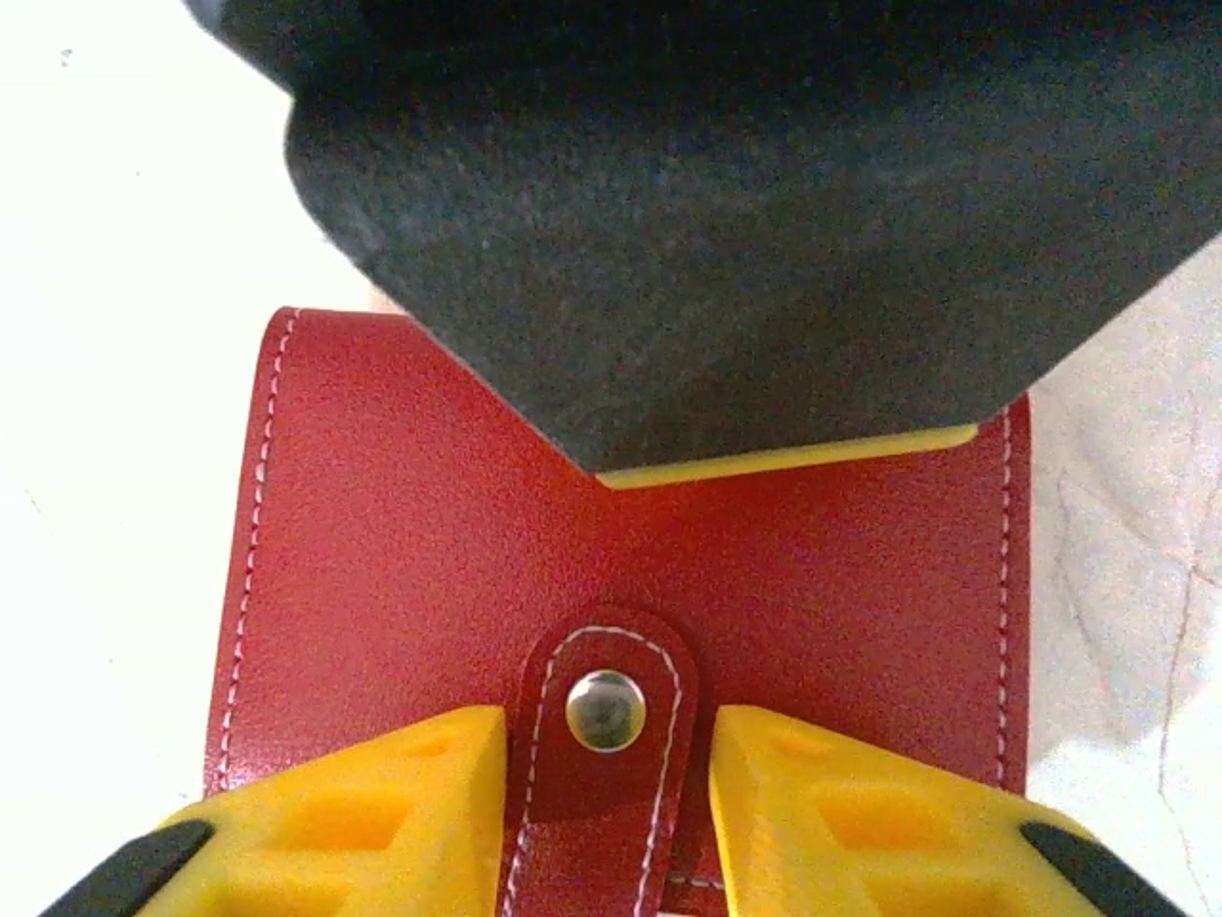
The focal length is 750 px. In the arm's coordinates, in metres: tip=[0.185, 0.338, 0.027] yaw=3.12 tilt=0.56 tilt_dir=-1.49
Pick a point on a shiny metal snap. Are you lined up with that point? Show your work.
Shiny metal snap: pixel (608, 709)
Spot straight below the gripper: (614, 744)
Offset right in the image ≈ -0.001 m
Offset up in the image ≈ 0.004 m
Image right, in the arm's axes = (cos(yaw), sin(yaw)) = (cos(3.12), sin(3.12)) = (-1.000, 0.022)
Image up, in the arm's axes = (-sin(yaw), cos(yaw)) = (-0.022, -1.000)
Move = offset right * image right + offset up * image up = -0.001 * (-1.000, 0.022) + 0.004 * (-0.022, -1.000) = (0.001, -0.004) m
Target = tip + move = (0.185, 0.338) + (0.001, -0.004) = (0.186, 0.334) m
Length of the move = sqrt(0.001^2 + (-0.004)^2) = 0.004 m
Lined up (within 0.02 m)? 0.004 < 0.02, so yes
